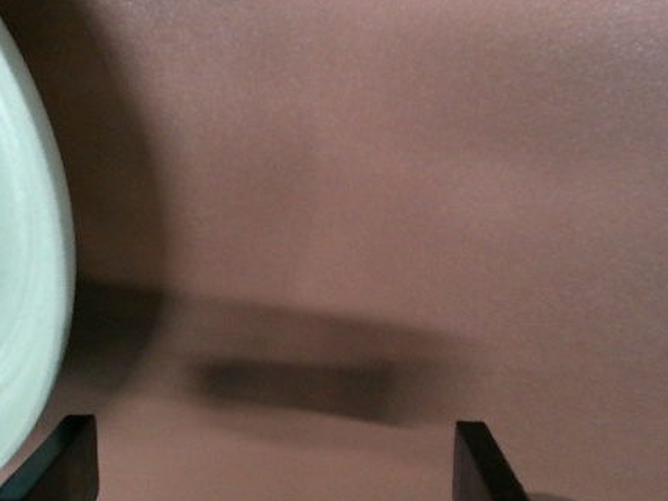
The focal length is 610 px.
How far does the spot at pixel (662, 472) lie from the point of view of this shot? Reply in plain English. The depth of the spot at pixel (662, 472) is 17.6 cm.
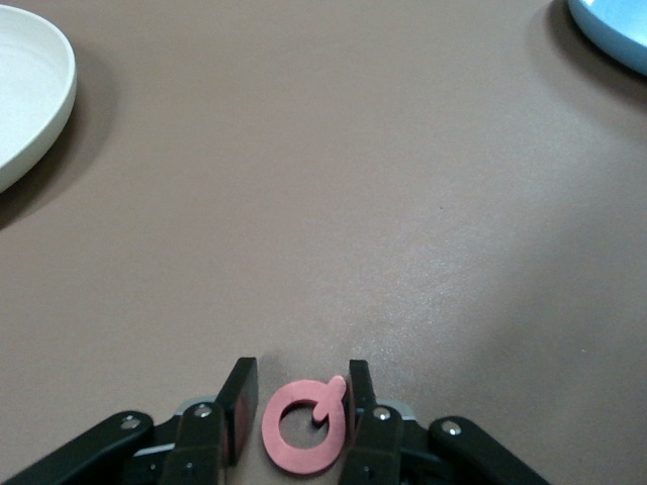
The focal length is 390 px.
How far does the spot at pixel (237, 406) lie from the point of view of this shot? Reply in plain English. The depth of the spot at pixel (237, 406) is 12.8 cm.
